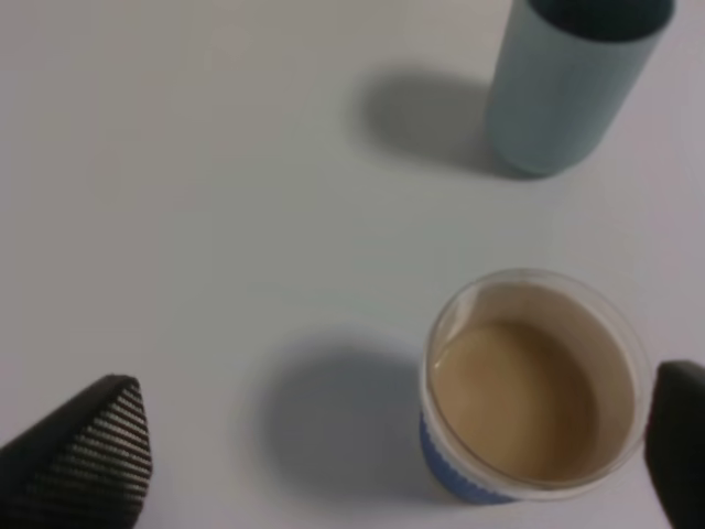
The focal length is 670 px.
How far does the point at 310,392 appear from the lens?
0.292 metres

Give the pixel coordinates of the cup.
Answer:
(534, 386)

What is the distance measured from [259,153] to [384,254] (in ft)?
0.304

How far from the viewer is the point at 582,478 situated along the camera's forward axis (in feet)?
0.664

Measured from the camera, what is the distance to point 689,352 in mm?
301

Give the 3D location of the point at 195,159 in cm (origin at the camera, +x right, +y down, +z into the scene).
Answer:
(-8.4, -5.4, 36.1)

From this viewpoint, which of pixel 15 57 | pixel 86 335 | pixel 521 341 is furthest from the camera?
pixel 15 57

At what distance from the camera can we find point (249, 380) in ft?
0.966

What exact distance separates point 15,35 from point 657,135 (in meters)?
0.379

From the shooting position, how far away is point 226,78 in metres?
0.395

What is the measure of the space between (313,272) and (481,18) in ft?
0.693

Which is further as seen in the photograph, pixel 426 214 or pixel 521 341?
pixel 426 214

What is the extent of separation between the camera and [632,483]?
0.272m

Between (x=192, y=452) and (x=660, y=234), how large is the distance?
24.5 centimetres

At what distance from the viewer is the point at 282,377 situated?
295 mm

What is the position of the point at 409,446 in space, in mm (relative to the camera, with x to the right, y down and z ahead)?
(24, 78, 280)

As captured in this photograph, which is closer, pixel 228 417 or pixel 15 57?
pixel 228 417

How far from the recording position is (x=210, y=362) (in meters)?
0.299
